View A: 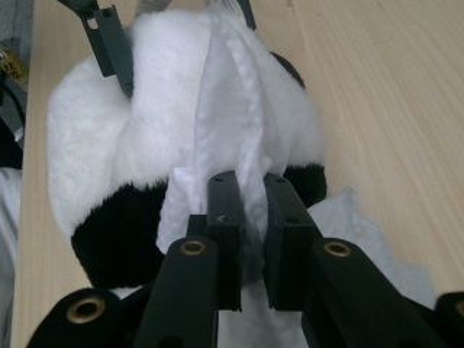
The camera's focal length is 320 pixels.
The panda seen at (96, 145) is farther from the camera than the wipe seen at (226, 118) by 0.05 m.
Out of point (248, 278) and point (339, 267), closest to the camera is point (339, 267).
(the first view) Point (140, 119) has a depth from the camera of 0.12 m.
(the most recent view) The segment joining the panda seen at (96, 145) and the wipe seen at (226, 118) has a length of 0.08 m.
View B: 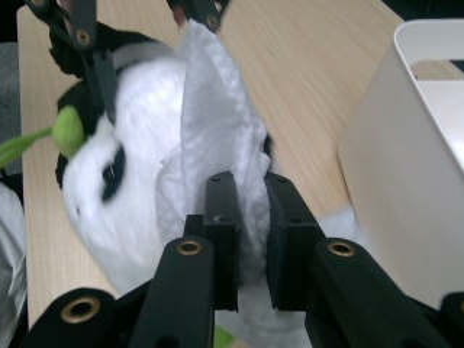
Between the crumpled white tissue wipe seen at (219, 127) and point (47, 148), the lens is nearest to the crumpled white tissue wipe seen at (219, 127).
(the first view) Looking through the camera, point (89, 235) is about 0.14 m away.
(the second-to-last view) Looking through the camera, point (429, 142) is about 0.25 m away.
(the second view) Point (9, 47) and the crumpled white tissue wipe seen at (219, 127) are 1.75 m apart.
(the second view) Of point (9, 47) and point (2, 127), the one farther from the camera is point (9, 47).
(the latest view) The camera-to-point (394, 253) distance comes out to 0.26 m.
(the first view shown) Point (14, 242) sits 0.31 m from the camera.
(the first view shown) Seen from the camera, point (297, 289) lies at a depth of 0.08 m.
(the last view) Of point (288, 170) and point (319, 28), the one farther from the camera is point (319, 28).
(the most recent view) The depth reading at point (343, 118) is 0.41 m.
